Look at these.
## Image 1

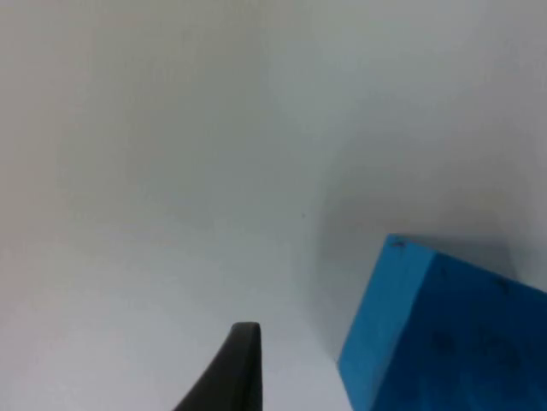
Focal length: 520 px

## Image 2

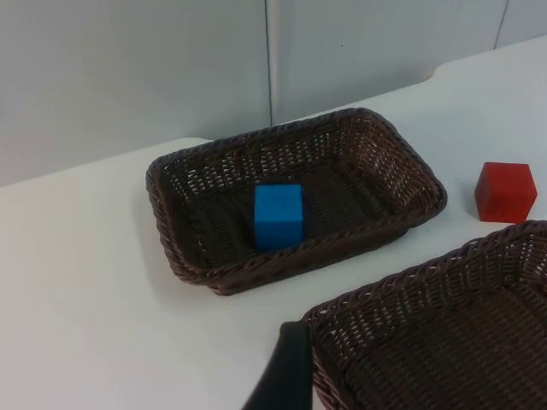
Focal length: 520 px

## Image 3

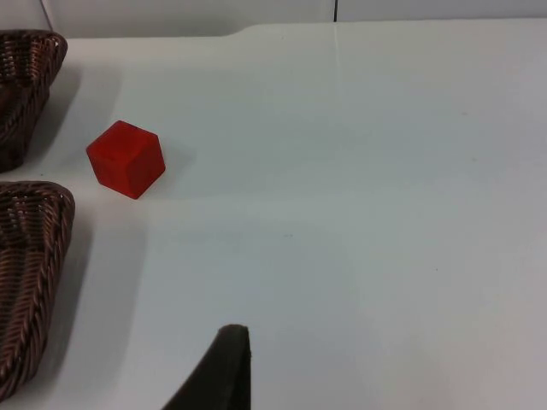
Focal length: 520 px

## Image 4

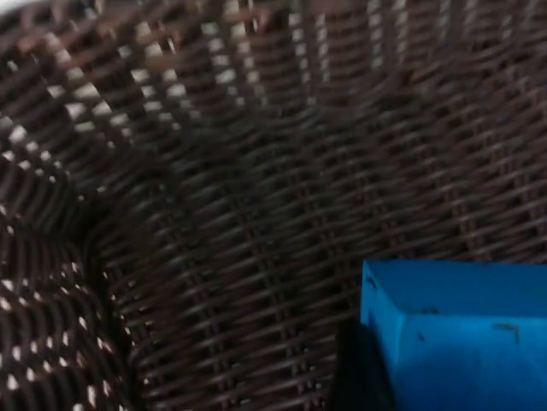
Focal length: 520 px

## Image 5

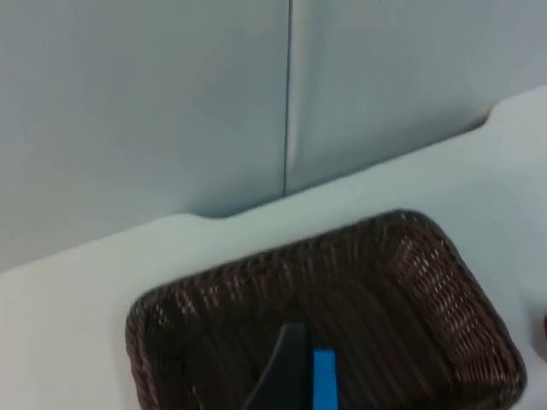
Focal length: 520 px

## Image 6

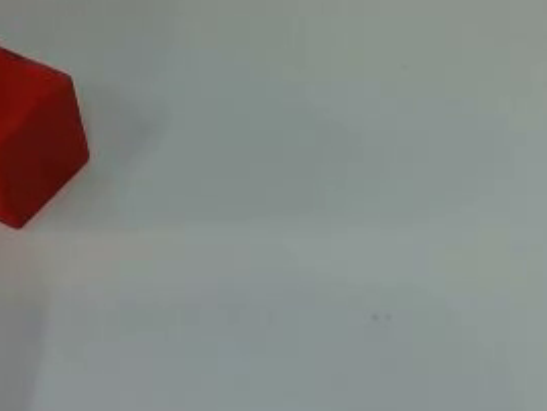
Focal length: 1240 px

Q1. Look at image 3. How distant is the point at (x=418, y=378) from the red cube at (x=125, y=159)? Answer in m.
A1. Close to 0.321 m.

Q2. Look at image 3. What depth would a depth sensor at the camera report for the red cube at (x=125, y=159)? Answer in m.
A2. It's roughly 0.494 m from the lens.

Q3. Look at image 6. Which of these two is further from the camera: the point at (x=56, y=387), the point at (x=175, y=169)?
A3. The point at (x=175, y=169) is deeper.

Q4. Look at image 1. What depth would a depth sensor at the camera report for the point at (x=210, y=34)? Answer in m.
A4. That's 0.173 m.

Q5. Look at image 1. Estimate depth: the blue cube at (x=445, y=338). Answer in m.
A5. Maybe 0.129 m.

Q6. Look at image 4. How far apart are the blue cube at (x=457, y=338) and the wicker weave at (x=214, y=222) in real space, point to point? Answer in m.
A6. Roughly 0.101 m.

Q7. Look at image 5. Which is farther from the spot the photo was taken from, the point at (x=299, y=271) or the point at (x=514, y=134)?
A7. Looks like the point at (x=514, y=134).

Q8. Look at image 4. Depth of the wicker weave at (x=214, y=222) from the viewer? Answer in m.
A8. Around 0.174 m.

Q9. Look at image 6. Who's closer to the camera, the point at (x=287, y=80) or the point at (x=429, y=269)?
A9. The point at (x=429, y=269) is closer.

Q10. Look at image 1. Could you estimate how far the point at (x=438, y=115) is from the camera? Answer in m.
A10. Close to 0.175 m.

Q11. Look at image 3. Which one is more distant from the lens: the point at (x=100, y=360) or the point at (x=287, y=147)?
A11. The point at (x=287, y=147) is the farther one.

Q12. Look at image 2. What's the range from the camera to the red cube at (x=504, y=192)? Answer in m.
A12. Estimated at 0.575 m.

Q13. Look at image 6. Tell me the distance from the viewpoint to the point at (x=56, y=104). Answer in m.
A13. About 0.522 m.

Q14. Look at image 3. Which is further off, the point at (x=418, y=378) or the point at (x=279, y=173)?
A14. The point at (x=279, y=173) is more distant.

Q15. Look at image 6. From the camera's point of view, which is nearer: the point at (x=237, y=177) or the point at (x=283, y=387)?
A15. The point at (x=283, y=387) is closer.

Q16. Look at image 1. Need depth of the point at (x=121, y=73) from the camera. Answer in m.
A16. Somewhere near 0.173 m.

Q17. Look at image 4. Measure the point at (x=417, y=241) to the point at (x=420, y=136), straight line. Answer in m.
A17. Estimated: 0.037 m.

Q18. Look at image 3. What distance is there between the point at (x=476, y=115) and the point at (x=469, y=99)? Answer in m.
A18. About 0.030 m apart.

